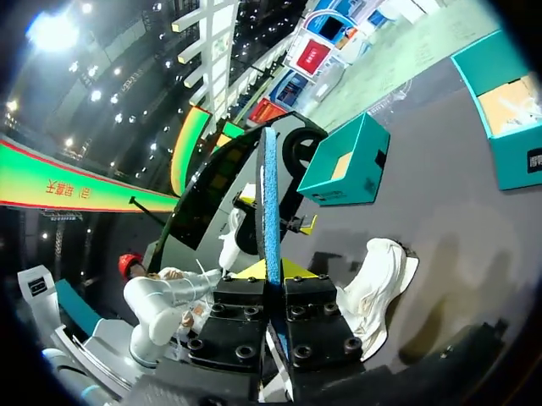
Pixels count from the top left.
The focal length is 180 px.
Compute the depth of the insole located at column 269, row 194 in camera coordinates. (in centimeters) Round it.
10 cm

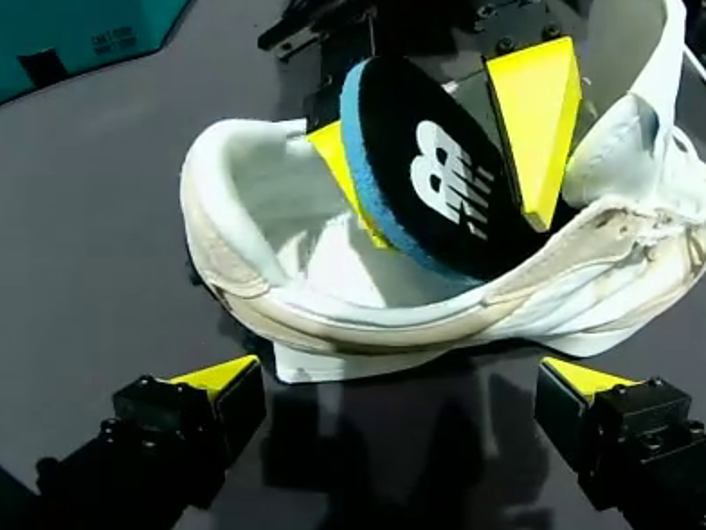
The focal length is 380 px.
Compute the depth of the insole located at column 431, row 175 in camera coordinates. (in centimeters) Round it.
10 cm

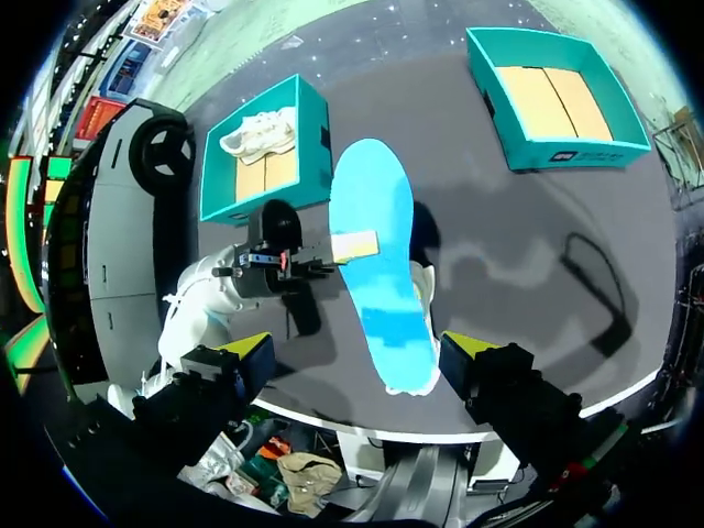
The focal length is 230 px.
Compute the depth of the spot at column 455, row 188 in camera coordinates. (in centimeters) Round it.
43 cm

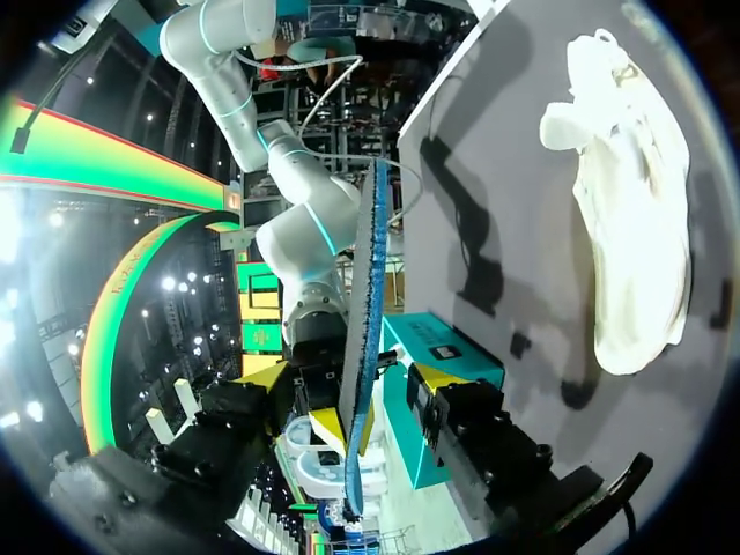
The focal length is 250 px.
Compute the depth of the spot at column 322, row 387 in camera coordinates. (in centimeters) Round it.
19 cm

